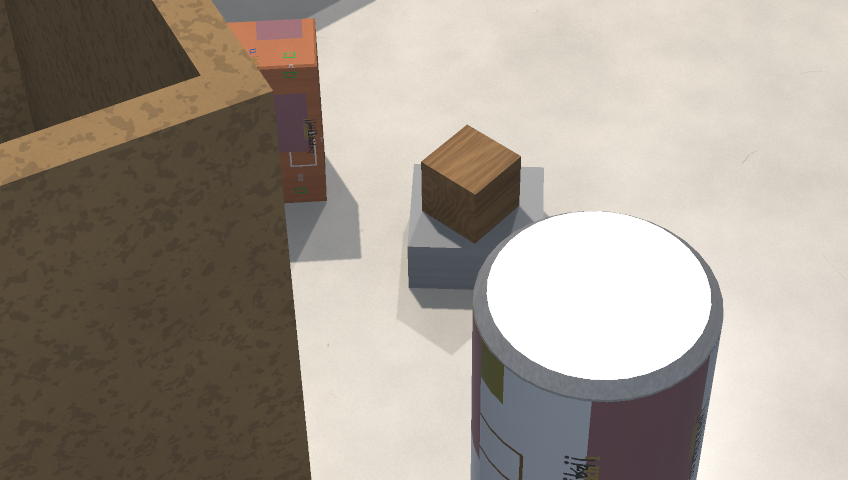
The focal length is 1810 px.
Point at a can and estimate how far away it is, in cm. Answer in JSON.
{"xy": [592, 352], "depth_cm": 51.9}
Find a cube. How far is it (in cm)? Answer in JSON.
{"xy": [470, 183], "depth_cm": 65.1}
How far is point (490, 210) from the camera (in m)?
0.66
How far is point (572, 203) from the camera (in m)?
0.71
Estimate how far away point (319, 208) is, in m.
0.71
